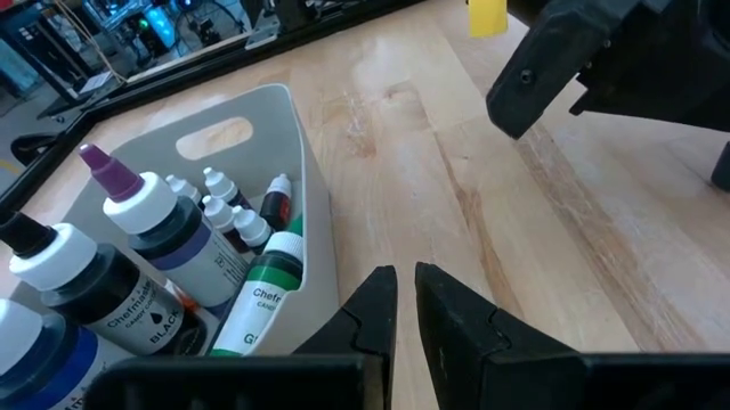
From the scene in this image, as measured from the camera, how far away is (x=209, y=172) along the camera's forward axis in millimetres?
248

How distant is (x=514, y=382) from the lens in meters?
0.05

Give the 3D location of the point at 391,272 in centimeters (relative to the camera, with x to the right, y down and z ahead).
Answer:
(0.6, 1.7, 9.9)

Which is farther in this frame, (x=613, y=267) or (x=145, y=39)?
(x=145, y=39)

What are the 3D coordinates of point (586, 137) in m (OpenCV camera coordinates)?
(0.140, -0.046, 0.234)

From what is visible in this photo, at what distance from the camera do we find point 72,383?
0.14 metres

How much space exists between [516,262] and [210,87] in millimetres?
496

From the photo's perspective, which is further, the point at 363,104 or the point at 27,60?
the point at 27,60

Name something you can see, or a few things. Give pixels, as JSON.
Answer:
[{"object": "grey tray", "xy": [299, 171]}]

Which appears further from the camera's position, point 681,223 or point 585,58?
point 681,223

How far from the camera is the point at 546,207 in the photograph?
208 millimetres

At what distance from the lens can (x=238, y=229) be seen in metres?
0.21

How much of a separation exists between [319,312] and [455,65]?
28.7 centimetres

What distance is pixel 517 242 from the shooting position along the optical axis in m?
0.20

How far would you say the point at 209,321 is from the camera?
0.722 feet

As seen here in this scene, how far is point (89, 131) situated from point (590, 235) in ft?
2.21

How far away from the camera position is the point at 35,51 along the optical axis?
3362 millimetres

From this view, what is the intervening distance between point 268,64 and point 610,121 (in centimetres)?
43.2
